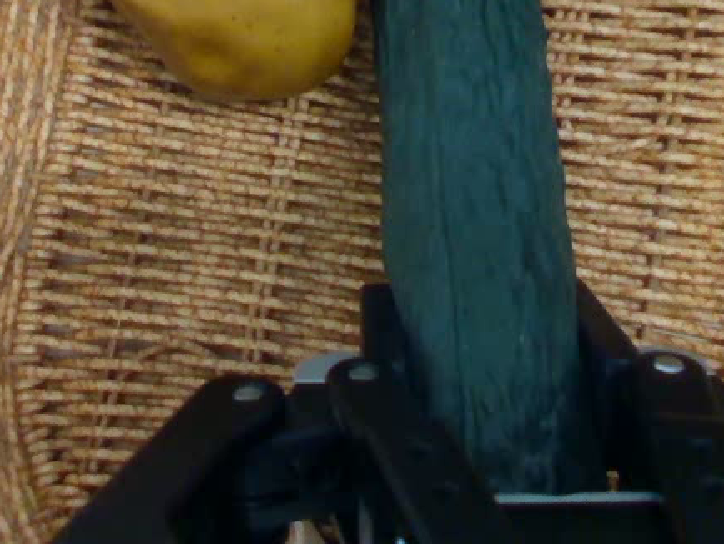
Which of these two is further from the camera: the woven wicker basket located at <179, 242>, the spot at pixel <187, 14>? The woven wicker basket located at <179, 242>.
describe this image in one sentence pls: A black gripper is closed around or straddling a long dark green cucumber-like vegetable, with part of a yellow rounded item at the top, all over a tan woven surface.
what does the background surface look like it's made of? Woven wicker or similar fiber
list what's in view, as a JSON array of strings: ["long dark green vegetable", "yellow rounded fruit or vegetable", "woven wicker surface", "black gripper fingers"]
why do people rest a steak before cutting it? Resting lets the juices settle so less runs out when it's sliced.
I'd like to know which is nearer the camera: the spot at pixel <653, 529> or the spot at pixel <74, 264>. The spot at pixel <653, 529>.
